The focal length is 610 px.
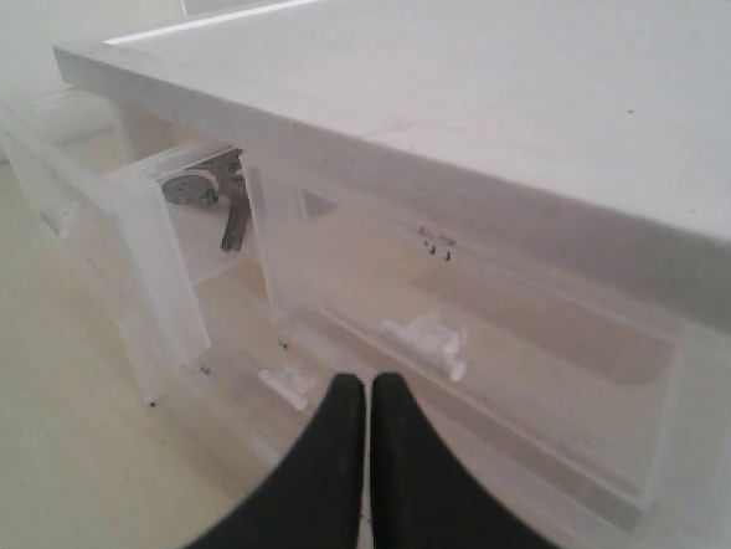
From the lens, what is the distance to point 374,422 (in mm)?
99

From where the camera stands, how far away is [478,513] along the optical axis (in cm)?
7.2

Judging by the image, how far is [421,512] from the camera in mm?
72

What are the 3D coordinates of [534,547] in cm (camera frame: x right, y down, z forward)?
(1.8, 2.9, 6.6)

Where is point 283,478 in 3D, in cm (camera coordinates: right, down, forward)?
(-1.0, 2.6, 8.0)

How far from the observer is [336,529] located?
69 millimetres

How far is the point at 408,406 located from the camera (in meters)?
0.101

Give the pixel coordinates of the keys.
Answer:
(202,185)

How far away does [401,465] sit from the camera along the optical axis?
0.274 ft

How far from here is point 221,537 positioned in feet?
0.218

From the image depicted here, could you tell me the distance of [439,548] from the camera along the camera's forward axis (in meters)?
0.064
